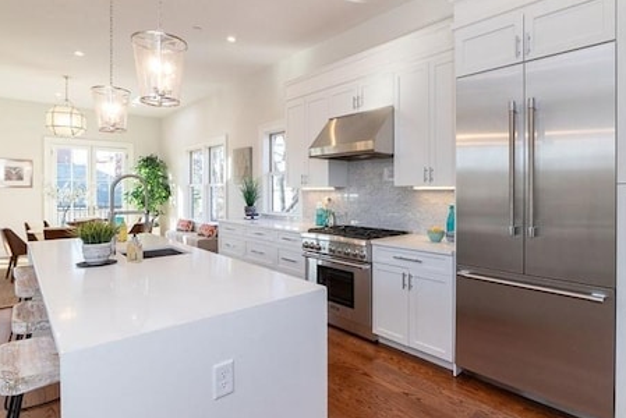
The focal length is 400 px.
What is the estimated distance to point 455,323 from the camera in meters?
2.78

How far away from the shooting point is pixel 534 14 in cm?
231

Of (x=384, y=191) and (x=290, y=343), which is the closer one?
(x=290, y=343)

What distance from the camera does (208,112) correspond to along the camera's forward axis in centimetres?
772

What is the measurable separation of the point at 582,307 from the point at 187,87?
6674 mm

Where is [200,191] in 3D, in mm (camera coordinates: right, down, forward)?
(-2229, -352, 8244)

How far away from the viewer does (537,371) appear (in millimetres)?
2335

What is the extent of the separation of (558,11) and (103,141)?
9.30m

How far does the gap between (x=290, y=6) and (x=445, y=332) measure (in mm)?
3344

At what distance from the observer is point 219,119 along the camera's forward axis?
7.32 meters

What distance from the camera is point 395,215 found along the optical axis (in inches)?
155

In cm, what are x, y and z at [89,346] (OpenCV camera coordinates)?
(-62, 38, 118)

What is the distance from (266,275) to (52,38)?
15.5ft

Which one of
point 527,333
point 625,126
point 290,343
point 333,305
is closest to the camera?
point 290,343

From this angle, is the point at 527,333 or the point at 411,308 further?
the point at 411,308

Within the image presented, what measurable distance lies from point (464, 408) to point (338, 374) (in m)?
0.92

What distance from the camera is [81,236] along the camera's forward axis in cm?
238

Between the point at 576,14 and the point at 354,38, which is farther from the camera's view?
the point at 354,38

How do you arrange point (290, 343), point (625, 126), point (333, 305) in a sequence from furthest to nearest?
point (333, 305) > point (625, 126) > point (290, 343)

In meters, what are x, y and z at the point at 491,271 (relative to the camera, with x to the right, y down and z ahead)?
(1.17, 0.40, 2.54)

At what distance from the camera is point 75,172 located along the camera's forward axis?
904 centimetres

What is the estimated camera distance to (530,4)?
7.64 ft

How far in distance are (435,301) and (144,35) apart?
2590mm
